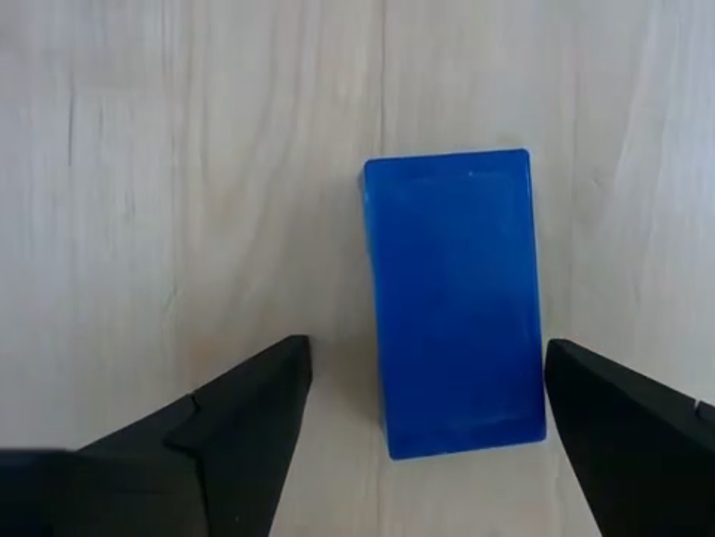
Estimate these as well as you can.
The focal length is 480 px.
| tip-to-flat blue rectangular block at (455,303) offset (inches; use signs: + is right and down and forward) | (0.2, -0.7, -0.3) |
